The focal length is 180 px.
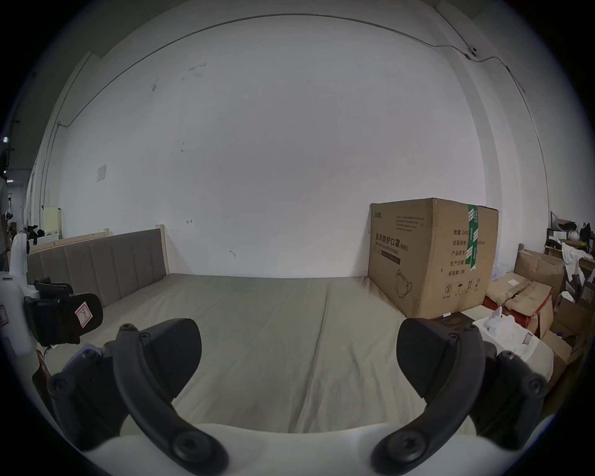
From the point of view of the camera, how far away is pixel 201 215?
110.9cm

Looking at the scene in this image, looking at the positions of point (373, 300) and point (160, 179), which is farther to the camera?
point (160, 179)

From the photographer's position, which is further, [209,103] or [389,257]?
[209,103]

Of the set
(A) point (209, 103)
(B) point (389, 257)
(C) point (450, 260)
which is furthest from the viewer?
(A) point (209, 103)

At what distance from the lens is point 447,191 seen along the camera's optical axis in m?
1.030

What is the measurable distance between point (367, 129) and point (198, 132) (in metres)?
1.214

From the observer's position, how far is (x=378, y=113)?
0.978 metres

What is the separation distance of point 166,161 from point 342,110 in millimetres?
1376

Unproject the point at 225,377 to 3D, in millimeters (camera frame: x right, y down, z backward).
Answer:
(-190, 368, -343)

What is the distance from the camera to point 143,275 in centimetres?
85.2

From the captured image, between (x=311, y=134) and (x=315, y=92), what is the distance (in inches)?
14.50

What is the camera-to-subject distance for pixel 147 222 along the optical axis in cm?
111.1

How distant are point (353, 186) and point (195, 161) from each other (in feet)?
3.662

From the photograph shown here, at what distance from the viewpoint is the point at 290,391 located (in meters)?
0.321

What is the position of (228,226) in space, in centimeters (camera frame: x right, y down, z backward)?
(-45.9, -8.0, -112.0)

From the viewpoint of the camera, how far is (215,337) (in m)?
0.511

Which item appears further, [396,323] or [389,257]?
[389,257]

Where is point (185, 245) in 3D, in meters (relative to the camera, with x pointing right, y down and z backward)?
(-0.827, 0.052, -1.137)

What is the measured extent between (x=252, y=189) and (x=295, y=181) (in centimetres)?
28.2

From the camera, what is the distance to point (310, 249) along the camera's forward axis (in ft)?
3.736

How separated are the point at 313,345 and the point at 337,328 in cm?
12.7

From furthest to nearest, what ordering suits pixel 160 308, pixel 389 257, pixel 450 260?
pixel 389 257
pixel 160 308
pixel 450 260

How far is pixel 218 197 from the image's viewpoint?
1093 mm
